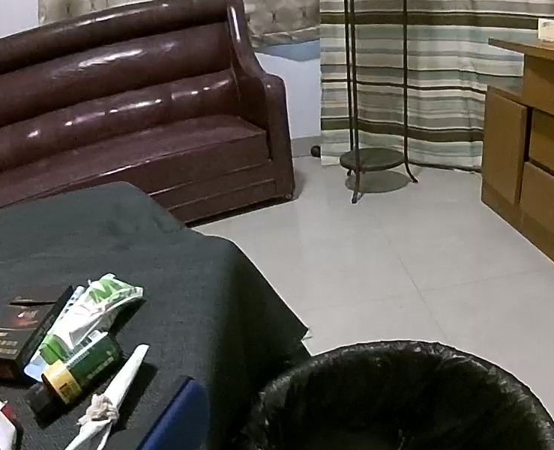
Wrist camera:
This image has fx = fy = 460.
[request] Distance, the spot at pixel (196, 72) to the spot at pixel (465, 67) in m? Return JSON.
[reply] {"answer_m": 1.24}
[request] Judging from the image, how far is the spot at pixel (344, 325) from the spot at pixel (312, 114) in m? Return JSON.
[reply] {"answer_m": 1.45}
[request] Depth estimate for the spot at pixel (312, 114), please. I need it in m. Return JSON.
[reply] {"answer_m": 2.34}
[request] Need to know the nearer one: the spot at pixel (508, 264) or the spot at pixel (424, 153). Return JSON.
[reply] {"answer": "spot at pixel (508, 264)"}
